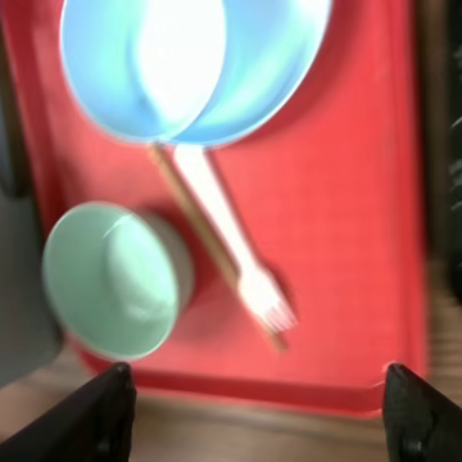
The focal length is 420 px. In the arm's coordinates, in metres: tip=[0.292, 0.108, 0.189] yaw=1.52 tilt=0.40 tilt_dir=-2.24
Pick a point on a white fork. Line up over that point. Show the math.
White fork: at (259, 293)
Spot straight below the gripper: (354, 227)
Gap right in the picture ~ -0.064 m
Gap up in the picture ~ -0.052 m
Picture right, in the arm's axes = (cos(yaw), sin(yaw)) = (cos(1.52), sin(1.52)) = (0.051, 0.999)
Picture up, in the arm's axes = (-sin(yaw), cos(yaw)) = (-0.999, 0.051)
Move = gap right * picture right + gap up * picture up = -0.064 * (0.051, 0.999) + (-0.052) * (-0.999, 0.051) = (0.049, -0.067) m
Target = tip + move = (0.292, 0.108) + (0.049, -0.067) = (0.341, 0.041) m
Distance to move = sqrt(0.049**2 + (-0.067)**2) = 0.083 m
Lined up already (within 0.02 m)? 0.083 >= 0.02, so no
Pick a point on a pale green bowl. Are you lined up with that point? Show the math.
Pale green bowl: at (117, 268)
Spot straight below the gripper: (354, 227)
Gap right in the picture ~ -0.194 m
Gap up in the picture ~ -0.049 m
Picture right, in the arm's axes = (cos(yaw), sin(yaw)) = (cos(1.52), sin(1.52)) = (0.051, 0.999)
Picture up, in the arm's axes = (-sin(yaw), cos(yaw)) = (-0.999, 0.051)
Move = gap right * picture right + gap up * picture up = -0.194 * (0.051, 0.999) + (-0.049) * (-0.999, 0.051) = (0.039, -0.196) m
Target = tip + move = (0.292, 0.108) + (0.039, -0.196) = (0.331, -0.088) m
Distance to move = sqrt(0.039**2 + (-0.196)**2) = 0.200 m
Lined up (within 0.02 m)? 0.200 >= 0.02, so no
